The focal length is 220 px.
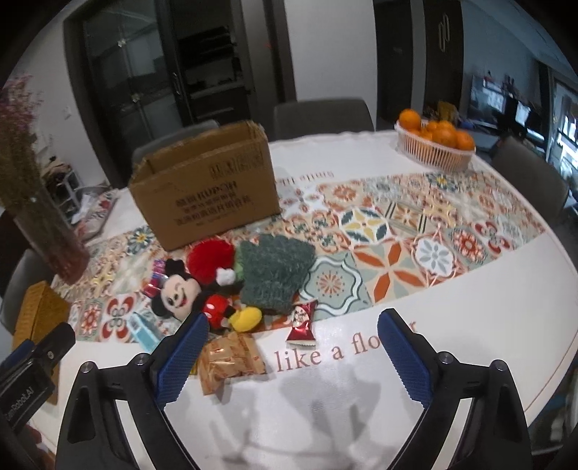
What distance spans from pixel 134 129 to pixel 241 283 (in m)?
1.75

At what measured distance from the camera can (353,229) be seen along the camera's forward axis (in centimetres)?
37.2

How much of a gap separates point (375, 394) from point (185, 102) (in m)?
1.73

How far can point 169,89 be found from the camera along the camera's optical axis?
1.07 meters

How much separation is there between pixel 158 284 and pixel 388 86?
357.9 centimetres

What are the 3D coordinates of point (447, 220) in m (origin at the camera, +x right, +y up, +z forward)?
(0.309, 0.057, 0.364)

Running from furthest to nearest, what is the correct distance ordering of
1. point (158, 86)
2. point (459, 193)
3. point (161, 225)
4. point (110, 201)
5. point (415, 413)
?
point (158, 86), point (110, 201), point (459, 193), point (161, 225), point (415, 413)

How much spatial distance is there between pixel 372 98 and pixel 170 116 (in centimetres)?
147.6

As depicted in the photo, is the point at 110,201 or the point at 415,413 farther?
the point at 110,201

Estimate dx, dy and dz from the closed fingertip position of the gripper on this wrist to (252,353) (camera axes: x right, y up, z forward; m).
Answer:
(-0.047, -0.084, 0.107)

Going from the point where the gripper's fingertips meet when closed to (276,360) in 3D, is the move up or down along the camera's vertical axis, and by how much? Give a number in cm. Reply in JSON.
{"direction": "down", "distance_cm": 9.7}

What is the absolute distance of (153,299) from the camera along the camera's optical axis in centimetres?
28.2

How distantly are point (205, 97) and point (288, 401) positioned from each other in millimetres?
3574

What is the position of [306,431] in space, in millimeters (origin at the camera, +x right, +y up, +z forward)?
(15, -198, 182)

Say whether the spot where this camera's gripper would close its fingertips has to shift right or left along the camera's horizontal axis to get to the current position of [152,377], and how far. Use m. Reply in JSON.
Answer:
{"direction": "left", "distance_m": 0.052}

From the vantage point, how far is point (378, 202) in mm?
413

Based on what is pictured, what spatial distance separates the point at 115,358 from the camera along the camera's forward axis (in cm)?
24.2

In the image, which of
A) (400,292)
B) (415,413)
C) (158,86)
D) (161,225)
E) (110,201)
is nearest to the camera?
(415,413)

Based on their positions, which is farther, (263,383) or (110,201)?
(110,201)

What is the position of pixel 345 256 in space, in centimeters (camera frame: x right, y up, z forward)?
(8.2, -1.1, 33.5)

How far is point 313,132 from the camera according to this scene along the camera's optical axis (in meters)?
0.70

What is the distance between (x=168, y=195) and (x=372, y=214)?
0.35 metres

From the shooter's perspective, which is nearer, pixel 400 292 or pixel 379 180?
pixel 400 292

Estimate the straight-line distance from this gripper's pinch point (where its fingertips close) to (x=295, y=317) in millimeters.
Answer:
139

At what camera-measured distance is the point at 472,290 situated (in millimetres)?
261

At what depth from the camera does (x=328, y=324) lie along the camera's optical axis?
267mm

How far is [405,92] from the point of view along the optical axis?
2152mm
